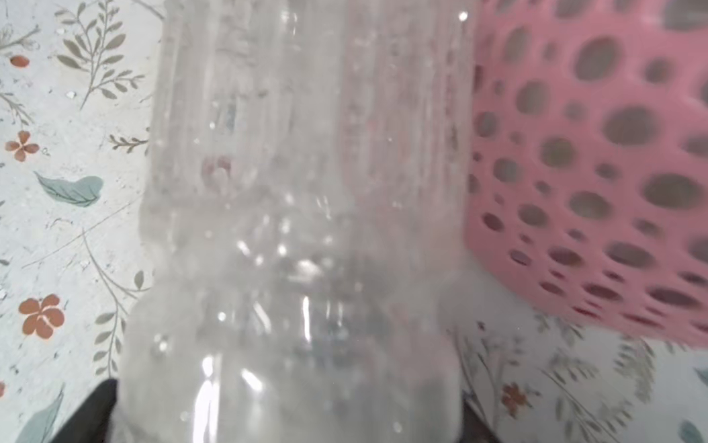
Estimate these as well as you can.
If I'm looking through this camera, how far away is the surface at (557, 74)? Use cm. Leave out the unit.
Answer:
14.6
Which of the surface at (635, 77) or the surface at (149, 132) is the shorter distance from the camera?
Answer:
surface at (635, 77)
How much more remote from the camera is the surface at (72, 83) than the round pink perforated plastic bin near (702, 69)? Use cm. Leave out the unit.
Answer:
7.3
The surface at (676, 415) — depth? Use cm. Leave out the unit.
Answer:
28.2
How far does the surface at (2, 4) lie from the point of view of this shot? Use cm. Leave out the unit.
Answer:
17.6
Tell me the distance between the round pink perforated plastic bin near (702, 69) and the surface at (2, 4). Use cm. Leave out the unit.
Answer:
25.7
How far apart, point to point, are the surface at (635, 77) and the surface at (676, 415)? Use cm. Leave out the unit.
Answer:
21.9
